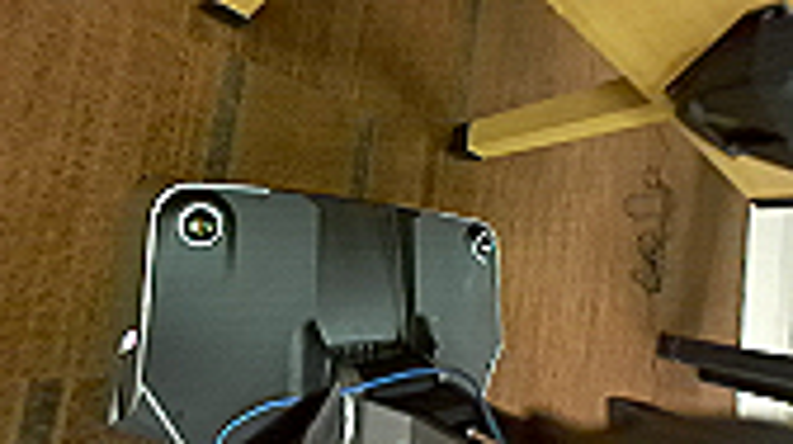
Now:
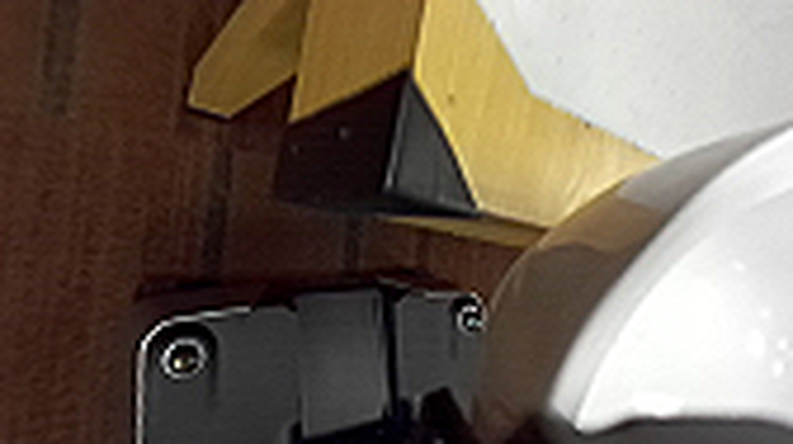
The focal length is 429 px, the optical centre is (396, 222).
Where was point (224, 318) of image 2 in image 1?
[243, 194]
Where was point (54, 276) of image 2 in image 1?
[44, 161]
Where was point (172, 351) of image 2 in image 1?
[188, 215]
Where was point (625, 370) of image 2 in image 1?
out of view
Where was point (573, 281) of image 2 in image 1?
on the gripper
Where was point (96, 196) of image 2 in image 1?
[99, 82]
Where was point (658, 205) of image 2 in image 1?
out of view
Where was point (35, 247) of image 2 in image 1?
[26, 127]
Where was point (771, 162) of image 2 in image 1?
out of view
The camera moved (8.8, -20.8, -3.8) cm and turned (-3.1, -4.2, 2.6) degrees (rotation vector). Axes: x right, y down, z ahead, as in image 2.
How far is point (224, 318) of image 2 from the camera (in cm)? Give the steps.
Same point in image 1: (243, 194)
Lens distortion: small
Corrected for the turn = (243, 194) rotated by (3.1, 4.2, -2.6) degrees = (275, 178)
Parallax in y = 178 - 318 = -140 px
Pixels from centre = 178 - 222 = -44 px
Depth = (focal length · move down - pixels from centre · move ahead) / parallax = (429 · (-20.8) - (-44) · (-3.8)) / (-140) = (-8923.2 - 167.2) / (-140) = -9090.4 / (-140) = 64.9 cm
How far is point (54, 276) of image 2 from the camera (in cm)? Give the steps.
Same point in image 1: (44, 161)
Lens distortion: small
Corrected for the turn = (44, 161) rotated by (3.1, 4.2, -2.6) degrees = (88, 156)
Parallax in y = 156 - 276 = -120 px
Pixels from centre = 156 - 222 = -66 px
Depth = (focal length · move down - pixels from centre · move ahead) / parallax = (429 · (-20.8) - (-66) · (-3.8)) / (-120) = (-8923.2 - 250.8) / (-120) = -9174 / (-120) = 76.5 cm
